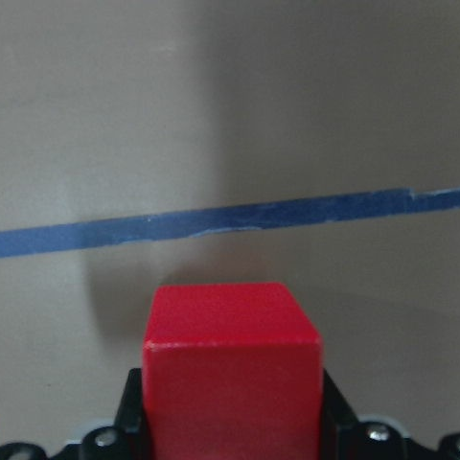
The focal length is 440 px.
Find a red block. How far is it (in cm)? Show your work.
Pixel: (232, 369)
Endpoints: (143, 371), (322, 371)
Apparent span = 322 - 143 = 179 px
True span ≈ 4.9 cm
Distance = focal length × true span / apparent span = 440 × 4.9 / 179 = 12.0 cm
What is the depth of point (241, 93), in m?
0.158
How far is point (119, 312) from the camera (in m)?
0.173
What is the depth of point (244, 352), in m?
0.121
